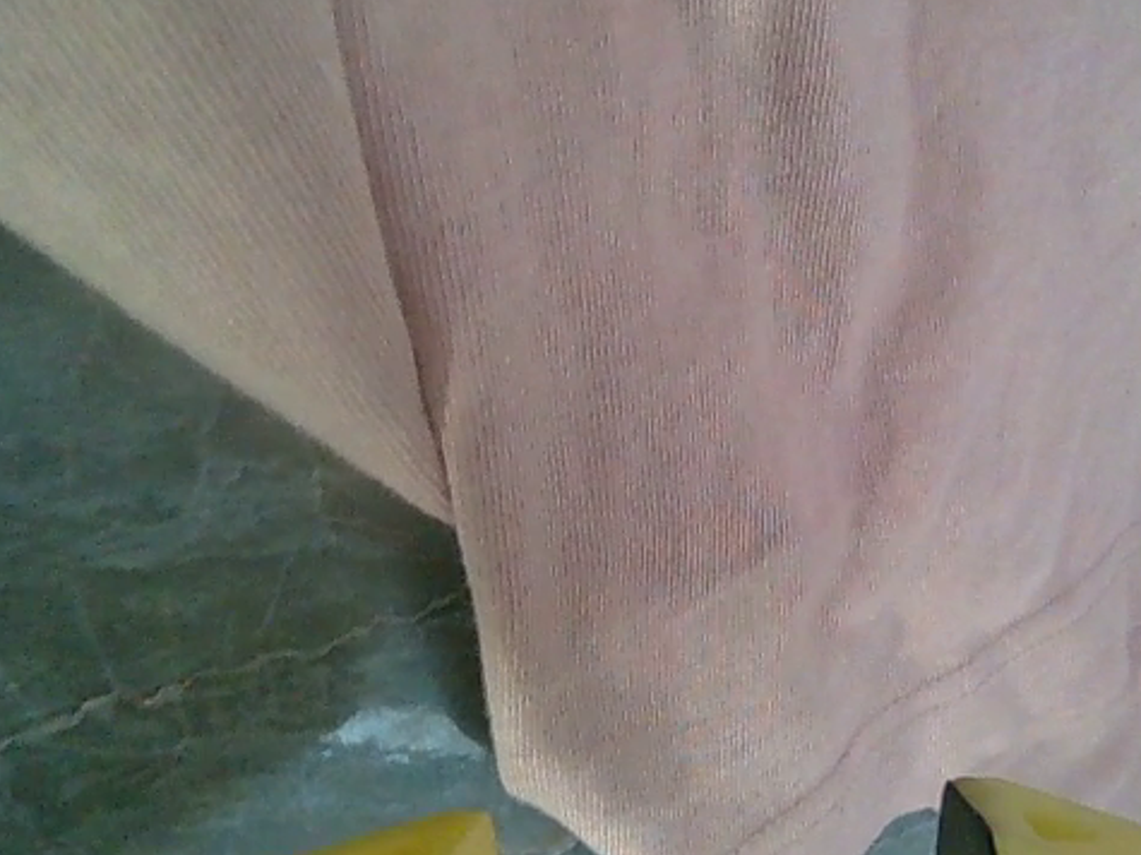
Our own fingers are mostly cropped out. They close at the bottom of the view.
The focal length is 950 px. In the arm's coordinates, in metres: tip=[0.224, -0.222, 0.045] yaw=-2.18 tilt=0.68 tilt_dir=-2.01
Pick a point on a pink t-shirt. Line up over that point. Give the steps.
Pink t-shirt: at (858, 385)
Where the gripper would land: (592, 726)
Gap right in the image ≈ 0.050 m
Gap up in the image ≈ 0.032 m
Image right, in the arm's axes = (cos(yaw), sin(yaw)) = (cos(-2.18), sin(-2.18)) = (-0.572, -0.820)
Image up, in the arm's axes = (-sin(yaw), cos(yaw)) = (0.820, -0.572)
Move = gap right × image right + gap up × image up = 0.050 × (-0.572, -0.820) + 0.032 × (0.820, -0.572) = (-0.002, -0.059) m
Target = tip + move = (0.224, -0.222) + (-0.002, -0.059) = (0.222, -0.281) m
Length of the move = √((-0.002)² + (-0.059)²) = 0.059 m
Lined up already (within 0.02 m)? 0.059 ≥ 0.02, so no
